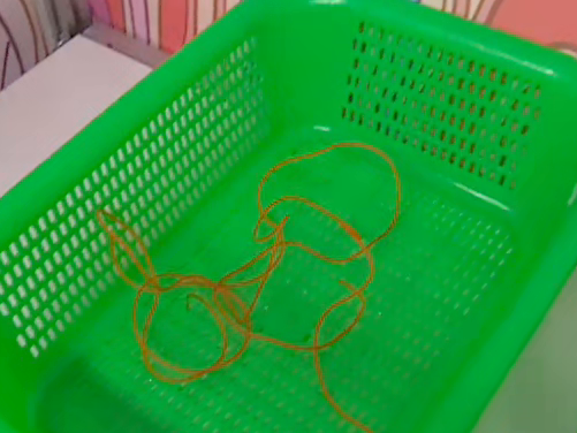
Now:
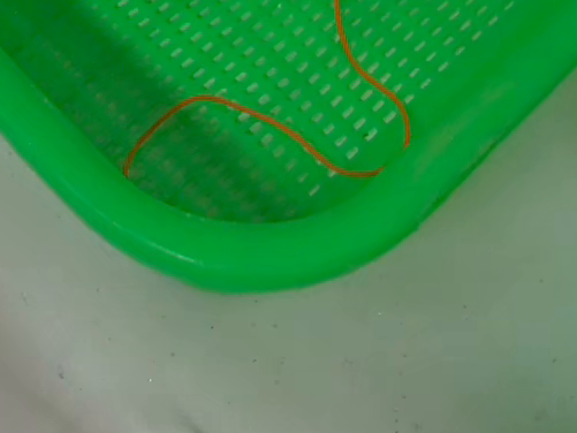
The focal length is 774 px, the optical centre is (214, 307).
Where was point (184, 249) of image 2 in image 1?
out of view
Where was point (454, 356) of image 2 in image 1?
out of view
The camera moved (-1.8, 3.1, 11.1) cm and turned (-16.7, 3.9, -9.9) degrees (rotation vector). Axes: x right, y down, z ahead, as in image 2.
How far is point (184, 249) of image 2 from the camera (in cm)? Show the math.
Match in image 1: out of view, so can't triangulate
Depth ≈ 19.1 cm
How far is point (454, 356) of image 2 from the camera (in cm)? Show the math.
Match in image 1: out of view, so can't triangulate
Depth ≈ 28.7 cm
